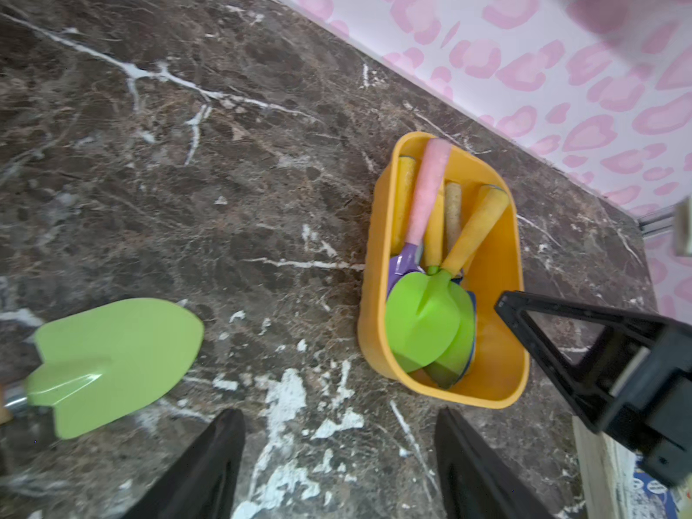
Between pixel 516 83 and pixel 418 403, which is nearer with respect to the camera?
pixel 418 403

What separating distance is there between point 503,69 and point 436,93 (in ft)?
0.314

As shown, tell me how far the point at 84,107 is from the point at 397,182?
0.946 feet

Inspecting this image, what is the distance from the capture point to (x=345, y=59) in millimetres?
400

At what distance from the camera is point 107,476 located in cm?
18.9

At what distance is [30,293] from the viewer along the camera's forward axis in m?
0.199

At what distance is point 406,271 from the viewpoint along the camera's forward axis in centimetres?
29.4

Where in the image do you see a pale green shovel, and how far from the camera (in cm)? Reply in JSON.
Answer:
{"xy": [110, 359], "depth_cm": 20.3}

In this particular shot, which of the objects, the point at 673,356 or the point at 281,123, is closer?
the point at 673,356

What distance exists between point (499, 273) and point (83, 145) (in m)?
0.408

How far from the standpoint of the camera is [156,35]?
0.294 meters

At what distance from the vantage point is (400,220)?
0.981 ft

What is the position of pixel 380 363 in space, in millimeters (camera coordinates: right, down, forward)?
(29, 81, 245)

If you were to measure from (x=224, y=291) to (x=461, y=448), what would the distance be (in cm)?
22.1

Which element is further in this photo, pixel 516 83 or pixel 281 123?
pixel 516 83

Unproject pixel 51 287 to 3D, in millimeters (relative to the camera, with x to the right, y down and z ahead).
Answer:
(-211, 19, 204)

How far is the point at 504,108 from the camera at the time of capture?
0.487 metres

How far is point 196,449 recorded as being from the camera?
2.91 inches
